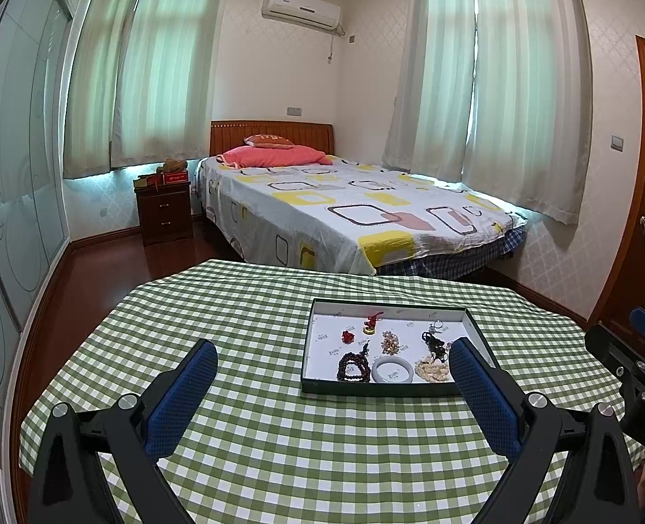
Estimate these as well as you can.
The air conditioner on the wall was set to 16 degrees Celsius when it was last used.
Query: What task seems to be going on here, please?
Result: Sorting or picking up jewellery
Query: What's the depth of the green checked tablecloth at (x=287, y=471) in this frame (cm)? Reply in plain English.
Result: I'd estimate 26.8 cm.
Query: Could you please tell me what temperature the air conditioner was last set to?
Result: The air conditioner was last set to 16 degrees Celsius.
Query: I'd like the distance from the camera to the dark nightstand at (x=163, y=212). Report lengths in cm. Reply in plain English.
Result: Roughly 194.6 cm.
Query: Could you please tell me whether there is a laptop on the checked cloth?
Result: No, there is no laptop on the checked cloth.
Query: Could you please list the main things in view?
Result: Bed, curtains, nightstand, air conditioner, checked cloth, jewellery tray, gripper arms
